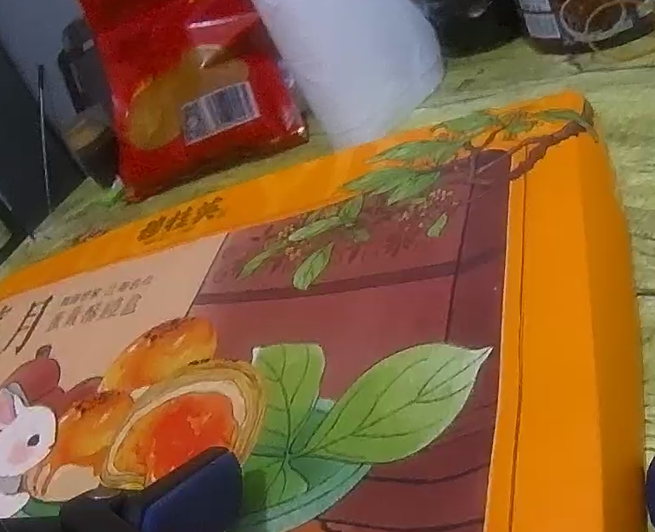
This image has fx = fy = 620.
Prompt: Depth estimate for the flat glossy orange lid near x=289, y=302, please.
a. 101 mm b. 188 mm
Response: b. 188 mm

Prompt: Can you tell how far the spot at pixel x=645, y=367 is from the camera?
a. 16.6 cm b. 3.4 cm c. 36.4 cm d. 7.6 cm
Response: a. 16.6 cm

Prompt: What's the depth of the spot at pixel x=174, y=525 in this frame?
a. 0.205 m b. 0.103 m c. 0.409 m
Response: b. 0.103 m

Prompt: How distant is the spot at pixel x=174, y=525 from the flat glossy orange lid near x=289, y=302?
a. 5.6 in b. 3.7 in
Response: b. 3.7 in

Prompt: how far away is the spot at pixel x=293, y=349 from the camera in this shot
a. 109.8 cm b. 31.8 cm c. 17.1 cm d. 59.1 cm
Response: c. 17.1 cm

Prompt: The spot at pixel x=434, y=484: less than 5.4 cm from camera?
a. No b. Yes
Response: a. No

